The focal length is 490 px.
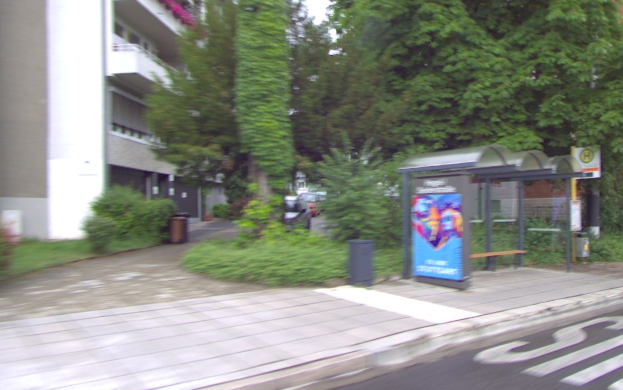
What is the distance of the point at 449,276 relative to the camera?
9330 mm

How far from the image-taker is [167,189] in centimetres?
2497

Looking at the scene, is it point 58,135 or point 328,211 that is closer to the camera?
point 328,211

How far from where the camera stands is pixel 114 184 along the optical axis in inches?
721

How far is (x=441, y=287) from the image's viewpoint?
30.1 feet

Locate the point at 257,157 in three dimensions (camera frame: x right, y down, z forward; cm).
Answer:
(-125, -83, 1173)

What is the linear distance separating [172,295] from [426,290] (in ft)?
14.4

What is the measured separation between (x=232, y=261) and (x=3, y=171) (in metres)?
12.4

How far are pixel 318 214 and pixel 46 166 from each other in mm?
13204

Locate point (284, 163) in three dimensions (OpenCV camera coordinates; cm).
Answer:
(-62, -71, 1173)

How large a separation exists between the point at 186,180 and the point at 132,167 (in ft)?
29.7

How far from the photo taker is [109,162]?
19664 mm

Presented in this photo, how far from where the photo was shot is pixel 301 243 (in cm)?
1085

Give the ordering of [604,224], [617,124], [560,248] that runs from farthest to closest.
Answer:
[604,224], [560,248], [617,124]

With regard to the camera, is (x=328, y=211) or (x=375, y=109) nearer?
(x=328, y=211)

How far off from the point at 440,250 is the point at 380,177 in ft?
8.46

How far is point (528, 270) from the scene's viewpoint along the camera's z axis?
11861mm

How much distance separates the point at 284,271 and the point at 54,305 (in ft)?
12.4

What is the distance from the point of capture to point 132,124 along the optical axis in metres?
21.3

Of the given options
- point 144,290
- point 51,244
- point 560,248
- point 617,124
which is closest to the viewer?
point 144,290

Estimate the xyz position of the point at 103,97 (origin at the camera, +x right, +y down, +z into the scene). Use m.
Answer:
(-7.76, -3.51, 19.28)

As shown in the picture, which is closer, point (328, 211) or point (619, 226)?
point (328, 211)

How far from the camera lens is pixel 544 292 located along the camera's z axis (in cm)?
870
